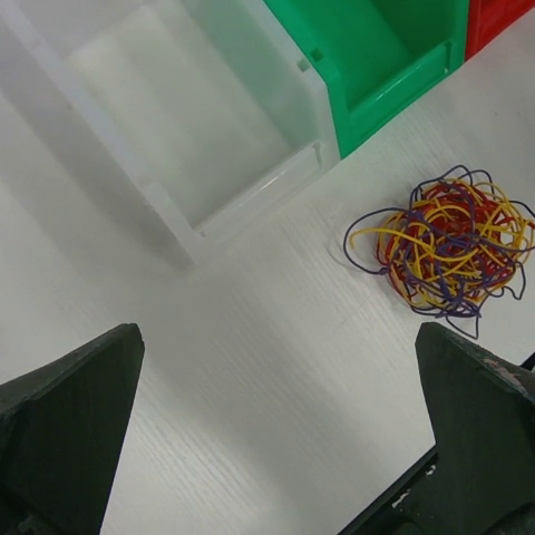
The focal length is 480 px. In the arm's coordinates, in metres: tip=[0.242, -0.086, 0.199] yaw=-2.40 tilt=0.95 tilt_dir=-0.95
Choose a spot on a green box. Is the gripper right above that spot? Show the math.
Green box: pixel (379, 45)
Spot straight below the gripper: (235, 310)
Offset right in the image ≈ 0.109 m
Offset up in the image ≈ 0.200 m
Image right, in the arm's axes = (cos(yaw), sin(yaw)) = (cos(-2.40), sin(-2.40)) = (-0.737, -0.675)
Image up, in the arm's axes = (-sin(yaw), cos(yaw)) = (0.675, -0.737)
Move = offset right × image right + offset up × image up = 0.109 × (-0.737, -0.675) + 0.200 × (0.675, -0.737) = (0.055, -0.221) m
Goal = tip + move = (0.242, -0.086) + (0.055, -0.221) = (0.297, -0.307) m
Length of the move = √(0.055² + (-0.221)²) = 0.228 m
Lined up (within 0.02 m)? 0.228 ≥ 0.02, so no
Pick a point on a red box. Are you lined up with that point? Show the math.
Red box: pixel (482, 25)
Spot straight below the gripper: (235, 310)
Offset right in the image ≈ 0.166 m
Offset up in the image ≈ 0.196 m
Image right, in the arm's axes = (cos(yaw), sin(yaw)) = (cos(-2.40), sin(-2.40)) = (-0.737, -0.675)
Image up, in the arm's axes = (-sin(yaw), cos(yaw)) = (0.675, -0.737)
Move = offset right × image right + offset up × image up = 0.166 × (-0.737, -0.675) + 0.196 × (0.675, -0.737) = (0.010, -0.257) m
Goal = tip + move = (0.242, -0.086) + (0.010, -0.257) = (0.252, -0.343) m
Length of the move = √(0.010² + (-0.257)²) = 0.257 m
Lined up (within 0.02 m)? 0.257 ≥ 0.02, so no
